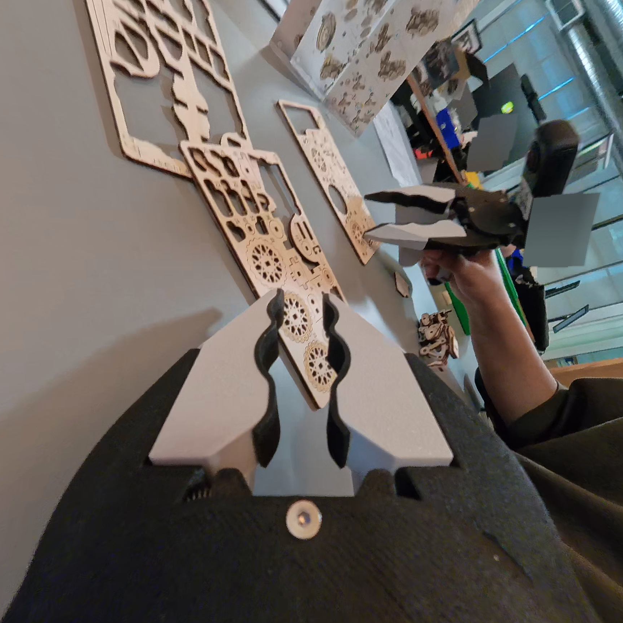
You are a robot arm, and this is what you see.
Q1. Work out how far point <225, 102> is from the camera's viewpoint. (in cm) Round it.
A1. Roughly 20 centimeters.

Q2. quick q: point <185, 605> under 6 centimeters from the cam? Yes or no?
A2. Yes.

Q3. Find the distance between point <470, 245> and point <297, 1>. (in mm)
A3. Roughly 279 millimeters.

